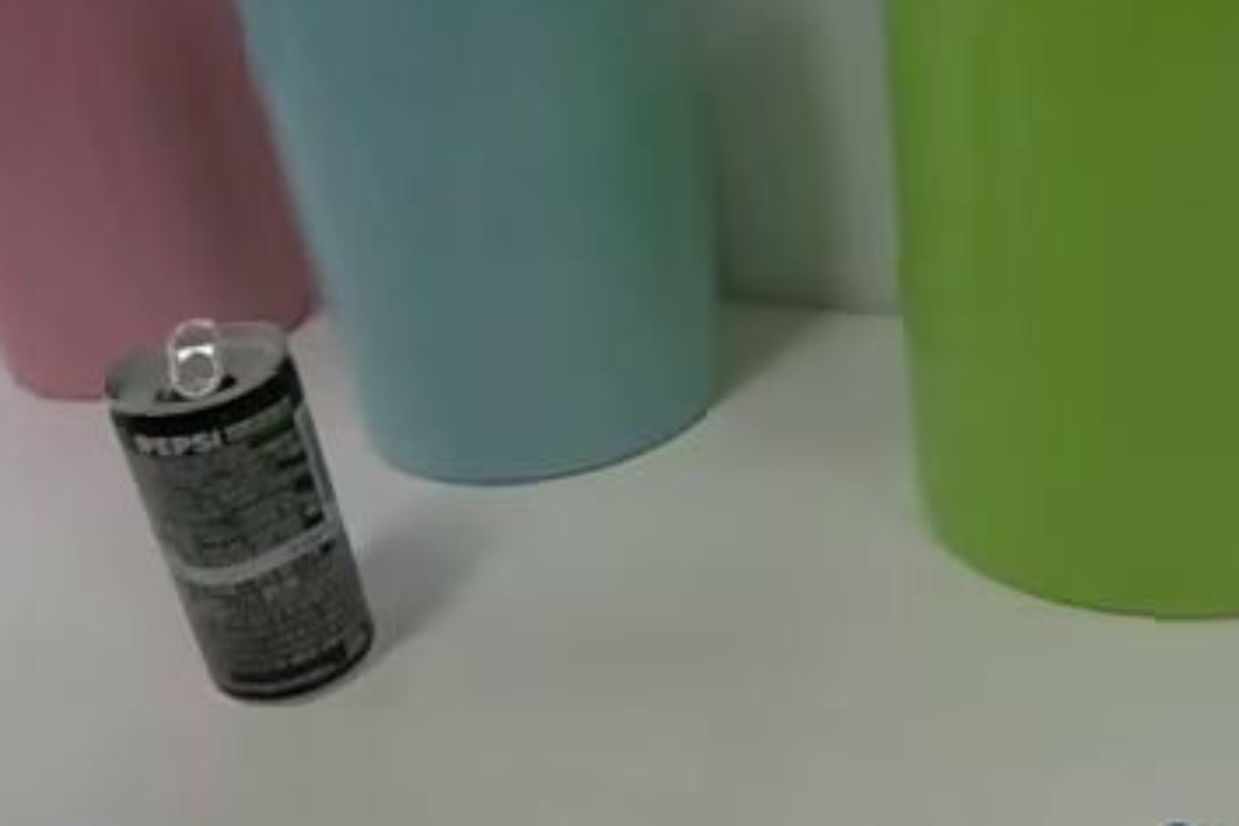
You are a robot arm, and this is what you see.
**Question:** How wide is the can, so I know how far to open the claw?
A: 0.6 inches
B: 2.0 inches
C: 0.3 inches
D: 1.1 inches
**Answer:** B: 2.0 inches

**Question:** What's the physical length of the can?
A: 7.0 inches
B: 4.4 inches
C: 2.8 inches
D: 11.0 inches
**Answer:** B: 4.4 inches

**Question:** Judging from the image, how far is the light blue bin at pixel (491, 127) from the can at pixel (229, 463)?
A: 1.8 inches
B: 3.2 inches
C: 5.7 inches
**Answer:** C: 5.7 inches

